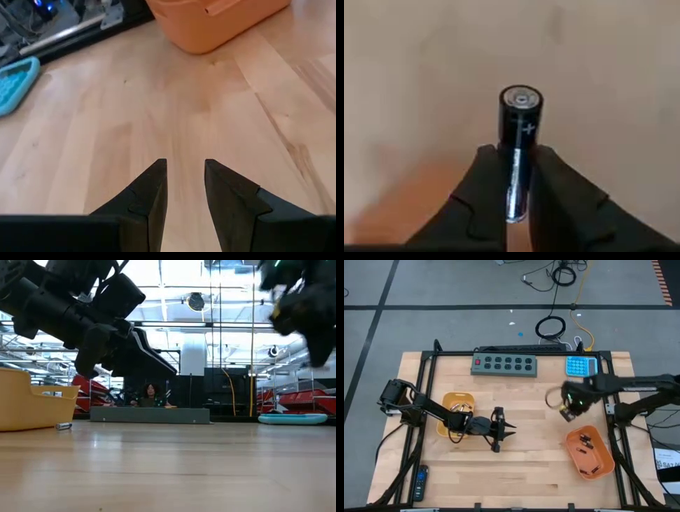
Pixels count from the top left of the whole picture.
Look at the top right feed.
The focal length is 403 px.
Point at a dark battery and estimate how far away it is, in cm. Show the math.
Position in the image: (518, 120)
Edges: (521, 85), (521, 220)
Span in the image = 220 - 85 = 135 px
Physical span ≈ 3.3 cm
Distance from the camera = focal length × physical span / span in the image = 403 × 3.3 / 135 = 9.9 cm
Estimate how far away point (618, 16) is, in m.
0.19
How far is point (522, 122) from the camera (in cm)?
9.3
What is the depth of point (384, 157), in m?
0.24
